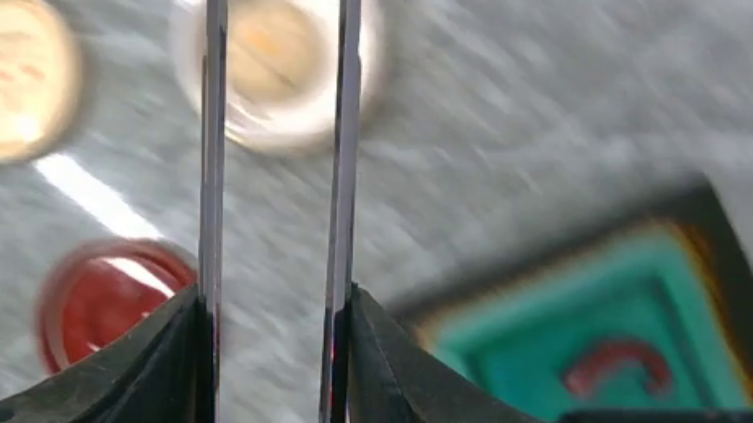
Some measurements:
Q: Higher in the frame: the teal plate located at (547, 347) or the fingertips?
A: the fingertips
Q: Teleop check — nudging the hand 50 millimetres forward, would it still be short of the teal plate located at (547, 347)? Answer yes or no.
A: yes
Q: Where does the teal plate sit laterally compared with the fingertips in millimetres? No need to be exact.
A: right 153 millimetres
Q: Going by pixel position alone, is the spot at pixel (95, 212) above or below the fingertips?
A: above
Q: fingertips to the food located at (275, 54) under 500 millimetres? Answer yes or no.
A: yes
